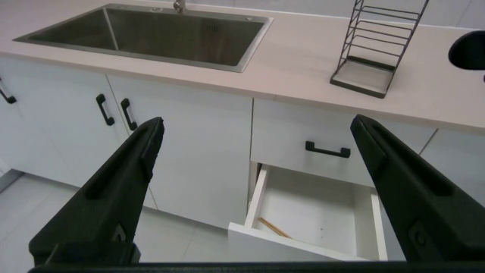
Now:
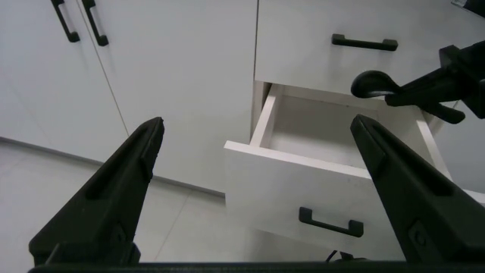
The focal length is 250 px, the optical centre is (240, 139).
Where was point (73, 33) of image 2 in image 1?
[110, 118]
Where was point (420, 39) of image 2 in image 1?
hidden
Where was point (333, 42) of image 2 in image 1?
[306, 148]
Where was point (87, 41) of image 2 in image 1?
[121, 125]
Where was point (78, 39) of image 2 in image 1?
[113, 122]
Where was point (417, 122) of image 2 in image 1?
[371, 196]
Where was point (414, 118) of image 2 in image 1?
[370, 192]
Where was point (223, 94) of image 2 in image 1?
[226, 167]
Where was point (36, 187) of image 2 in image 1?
hidden
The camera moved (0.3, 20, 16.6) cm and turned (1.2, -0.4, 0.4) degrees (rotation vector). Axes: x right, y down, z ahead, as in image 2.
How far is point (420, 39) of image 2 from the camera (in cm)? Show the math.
Match in image 1: hidden, so can't triangulate
Depth: about 40.4 cm
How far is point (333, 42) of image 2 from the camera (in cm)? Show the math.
Match in image 1: (306, 148)
Lens distortion: small
Corrected for the turn = (306, 148) rotated by (-1.2, 0.4, -0.4) degrees = (308, 153)
Shift in y = 153 - 42 = 111 px
Pixels from centre = 153 - 139 = 14 px
Depth = (focal length * move down - pixels from centre * move ahead) / shift = (250 * 20 - 14 * 16.6) / 111 = (5000 - 232.4) / 111 = 4767.6 / 111 = 43.0 cm
